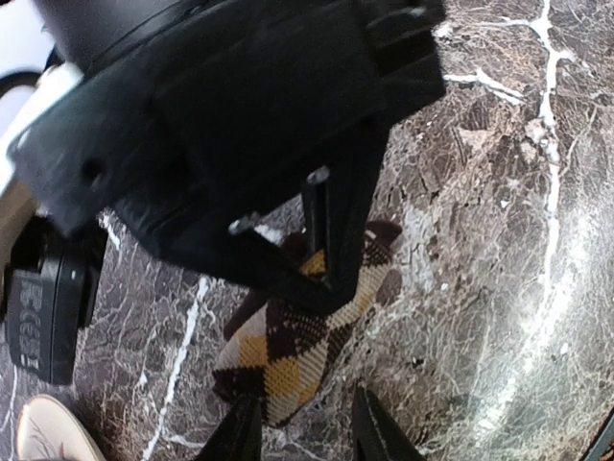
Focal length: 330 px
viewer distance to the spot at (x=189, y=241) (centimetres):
7
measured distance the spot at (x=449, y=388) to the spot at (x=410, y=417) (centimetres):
2
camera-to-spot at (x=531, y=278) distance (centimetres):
12
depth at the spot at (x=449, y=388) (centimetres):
12
